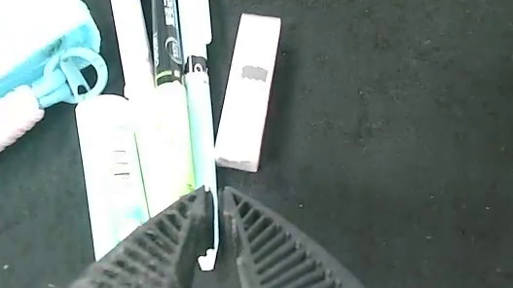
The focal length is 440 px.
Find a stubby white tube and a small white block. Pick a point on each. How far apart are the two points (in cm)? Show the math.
Stubby white tube: at (114, 167), depth: about 15.7 cm
Small white block: at (249, 90), depth: about 16.9 cm
Gap across the image: about 5.6 cm
Depth gap = 16.9 - 15.7 = 1.2 cm
Total distance = sqrt(gap across the image^2 + depth gap^2) = sqrt(5.6^2 + 1.2^2) = 5.7 cm
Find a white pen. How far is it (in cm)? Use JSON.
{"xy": [124, 12], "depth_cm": 17.7}
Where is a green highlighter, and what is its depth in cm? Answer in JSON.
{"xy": [164, 2], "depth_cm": 17.8}
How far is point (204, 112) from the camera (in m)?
0.170
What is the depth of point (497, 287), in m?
0.155
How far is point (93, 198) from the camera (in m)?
0.155
